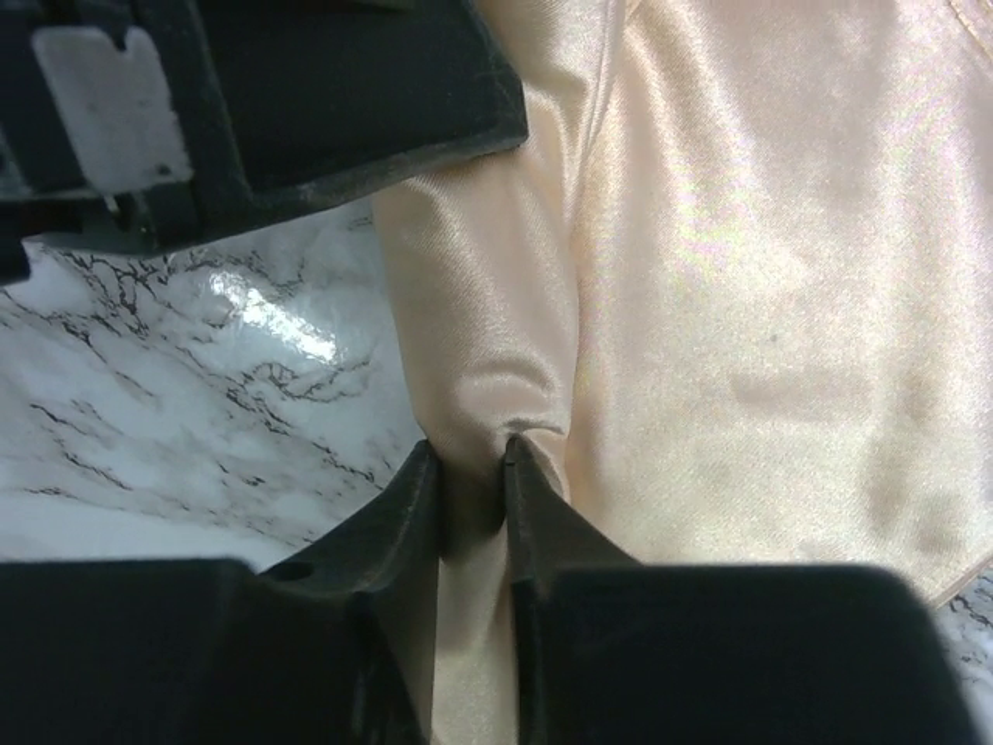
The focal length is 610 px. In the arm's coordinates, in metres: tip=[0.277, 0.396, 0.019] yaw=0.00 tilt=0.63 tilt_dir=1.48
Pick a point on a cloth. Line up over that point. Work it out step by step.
Cloth: at (719, 287)
Going straight down, the gripper lands at: (475, 456)
Offset right in the image ≈ 0.060 m
Offset up in the image ≈ 0.039 m
Image right, in the arm's axes = (cos(yaw), sin(yaw)) = (cos(0.00), sin(0.00)) = (1.000, 0.000)
Image up, in the arm's axes = (-sin(yaw), cos(yaw)) = (0.000, 1.000)
Move = offset right * image right + offset up * image up = 0.060 * (1.000, 0.000) + 0.039 * (0.000, 1.000) = (0.060, 0.039) m
Target = tip + move = (0.277, 0.396) + (0.060, 0.039) = (0.337, 0.435) m
Distance to move = sqrt(0.060^2 + 0.039^2) = 0.072 m
Lined up before moving (within 0.02 m)? 0.072 >= 0.02, so no
